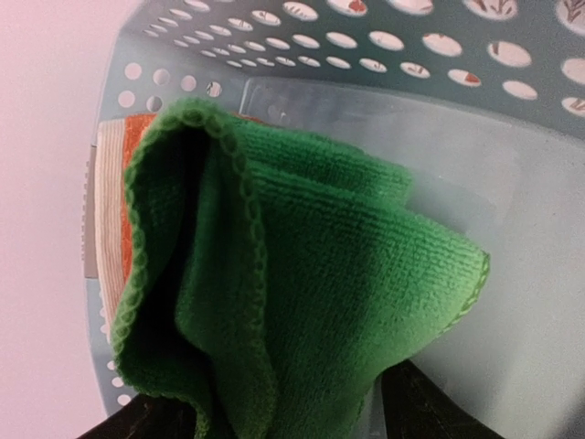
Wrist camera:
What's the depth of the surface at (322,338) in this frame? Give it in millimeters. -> 63
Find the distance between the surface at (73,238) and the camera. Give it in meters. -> 0.200
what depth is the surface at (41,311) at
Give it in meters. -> 0.195
